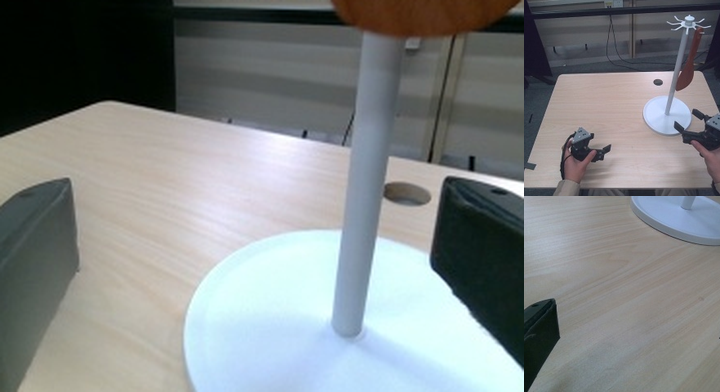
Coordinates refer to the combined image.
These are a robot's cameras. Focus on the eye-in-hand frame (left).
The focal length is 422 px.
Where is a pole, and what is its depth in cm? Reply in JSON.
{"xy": [368, 180], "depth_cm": 21.4}
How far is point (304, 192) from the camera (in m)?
0.448
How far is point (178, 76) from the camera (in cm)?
208.9
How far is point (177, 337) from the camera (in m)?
0.281
